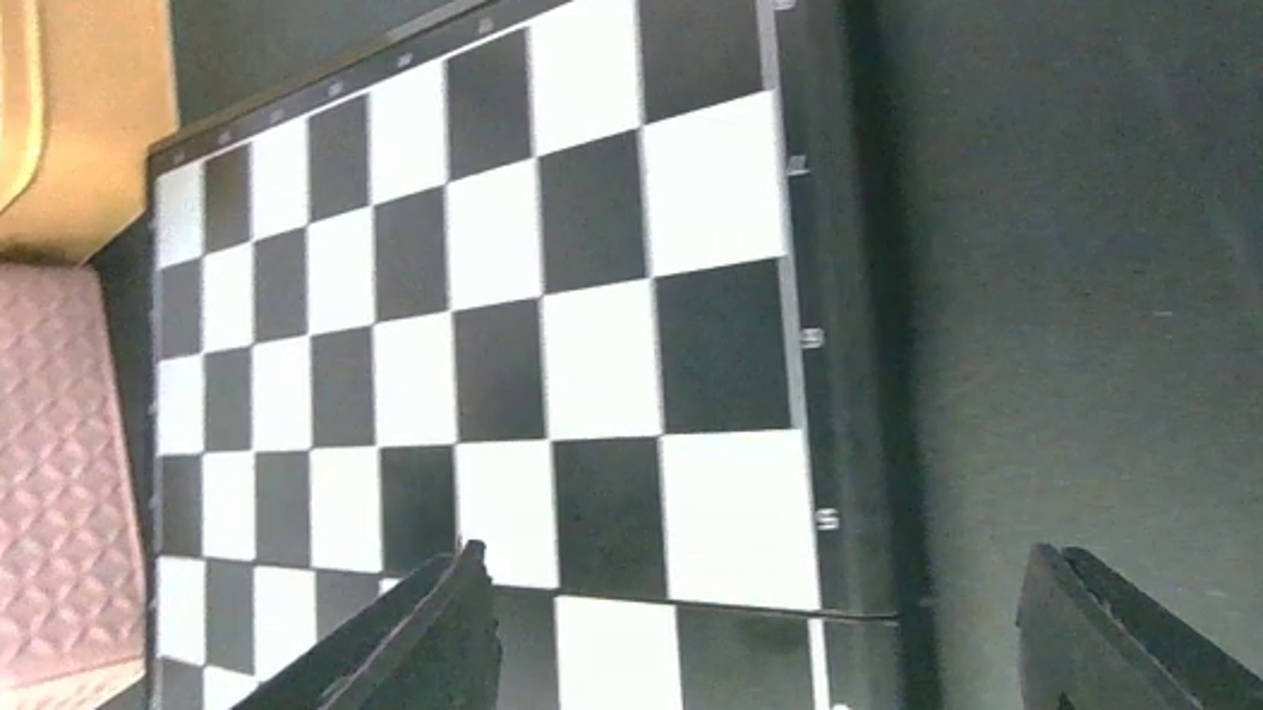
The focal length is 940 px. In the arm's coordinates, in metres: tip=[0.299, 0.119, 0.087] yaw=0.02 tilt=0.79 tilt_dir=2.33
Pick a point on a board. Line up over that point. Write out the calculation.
Board: pixel (514, 284)
Going straight down, the gripper lands at: (1015, 505)
Offset right in the image ≈ -0.109 m
Offset up in the image ≈ 0.043 m
Image right, in the arm's axes = (cos(yaw), sin(yaw)) = (cos(0.02), sin(0.02)) = (1.000, 0.020)
Image up, in the arm's axes = (-sin(yaw), cos(yaw)) = (-0.020, 1.000)
Move = offset right × image right + offset up × image up = -0.109 × (1.000, 0.020) + 0.043 × (-0.020, 1.000) = (-0.110, 0.041) m
Goal = tip + move = (0.299, 0.119) + (-0.110, 0.041) = (0.189, 0.160) m
Distance to move = √((-0.110)² + 0.041²) = 0.117 m
Lined up before moving (within 0.02 m)? 0.117 ≥ 0.02, so no
